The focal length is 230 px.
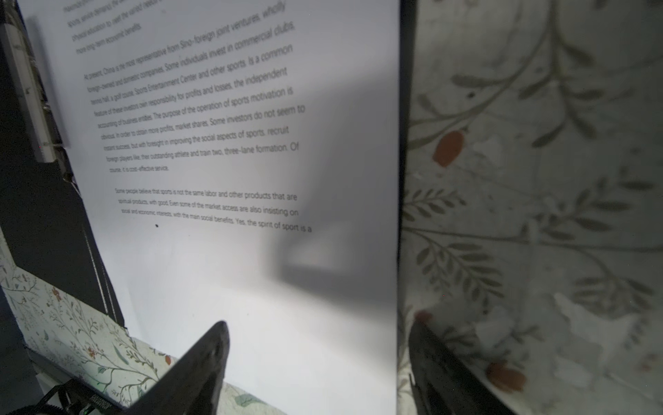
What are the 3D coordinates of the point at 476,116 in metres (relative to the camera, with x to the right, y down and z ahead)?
(0.047, -0.024, 0.069)

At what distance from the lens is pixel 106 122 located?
14.0 centimetres

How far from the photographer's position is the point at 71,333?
28.7 cm

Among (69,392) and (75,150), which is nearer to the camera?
(75,150)

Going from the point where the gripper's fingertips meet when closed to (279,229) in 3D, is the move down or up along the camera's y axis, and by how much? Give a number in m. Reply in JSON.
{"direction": "up", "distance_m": 0.039}

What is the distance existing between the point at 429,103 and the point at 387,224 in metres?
0.04

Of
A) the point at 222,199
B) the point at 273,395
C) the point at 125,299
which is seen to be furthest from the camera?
the point at 125,299

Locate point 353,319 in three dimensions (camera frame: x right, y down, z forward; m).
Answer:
(0.015, 0.048, 0.103)

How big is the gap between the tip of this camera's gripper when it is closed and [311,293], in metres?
0.02

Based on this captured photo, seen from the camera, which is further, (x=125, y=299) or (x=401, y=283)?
(x=125, y=299)

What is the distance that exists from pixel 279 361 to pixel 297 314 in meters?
0.04

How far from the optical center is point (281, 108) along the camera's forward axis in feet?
0.30

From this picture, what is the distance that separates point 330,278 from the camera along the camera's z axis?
10.2cm

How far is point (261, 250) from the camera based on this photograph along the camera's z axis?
114 millimetres

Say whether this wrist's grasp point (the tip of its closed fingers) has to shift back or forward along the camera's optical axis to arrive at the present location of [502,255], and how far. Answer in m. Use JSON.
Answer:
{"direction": "back", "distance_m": 0.019}

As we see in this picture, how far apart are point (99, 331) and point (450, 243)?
344 mm

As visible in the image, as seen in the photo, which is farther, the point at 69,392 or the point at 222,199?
the point at 69,392

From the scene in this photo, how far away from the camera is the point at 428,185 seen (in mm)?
79

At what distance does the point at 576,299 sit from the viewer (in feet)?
0.23

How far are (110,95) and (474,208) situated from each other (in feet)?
0.61

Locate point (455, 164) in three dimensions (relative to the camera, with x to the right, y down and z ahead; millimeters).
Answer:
(43, -12, 75)

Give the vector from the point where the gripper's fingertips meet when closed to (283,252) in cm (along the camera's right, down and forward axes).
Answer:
(-1.7, -2.8, 1.5)

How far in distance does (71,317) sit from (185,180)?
30.0 cm

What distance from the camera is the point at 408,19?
0.229ft

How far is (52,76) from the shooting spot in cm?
15.1

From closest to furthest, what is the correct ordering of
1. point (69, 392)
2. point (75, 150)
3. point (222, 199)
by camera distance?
point (222, 199), point (75, 150), point (69, 392)

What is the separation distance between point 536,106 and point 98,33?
19.7cm
